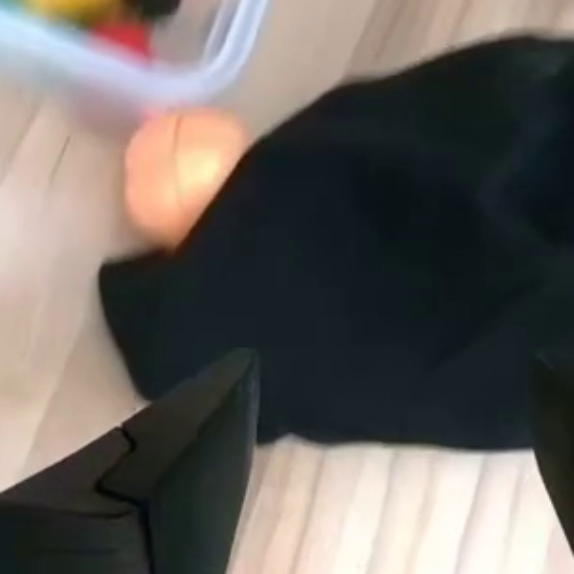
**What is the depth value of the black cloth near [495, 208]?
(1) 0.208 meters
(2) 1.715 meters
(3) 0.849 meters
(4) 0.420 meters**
(1)

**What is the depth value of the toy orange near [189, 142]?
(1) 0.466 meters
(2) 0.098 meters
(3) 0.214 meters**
(3)

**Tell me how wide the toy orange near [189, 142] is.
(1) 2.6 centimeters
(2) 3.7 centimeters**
(2)

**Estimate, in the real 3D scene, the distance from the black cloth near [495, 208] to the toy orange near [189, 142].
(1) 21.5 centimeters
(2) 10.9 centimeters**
(2)

